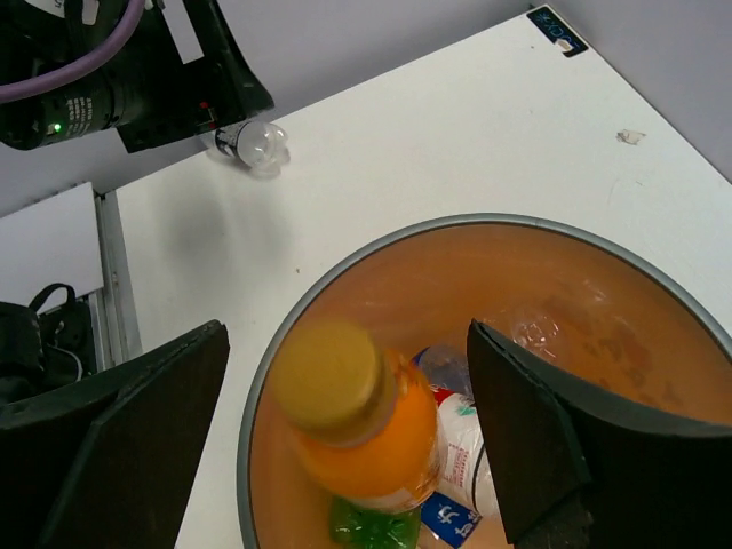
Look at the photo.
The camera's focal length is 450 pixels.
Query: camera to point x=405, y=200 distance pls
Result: 55.9 cm or so.
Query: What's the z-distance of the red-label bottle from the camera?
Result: It's roughly 25.4 cm from the lens.
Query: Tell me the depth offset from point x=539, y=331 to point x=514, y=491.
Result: Roughly -20.4 cm.
